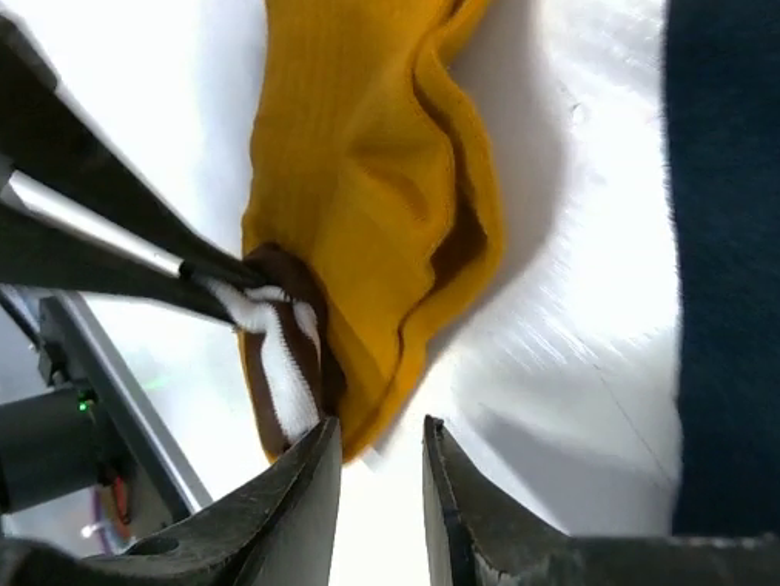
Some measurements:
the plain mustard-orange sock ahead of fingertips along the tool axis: 4.8cm.
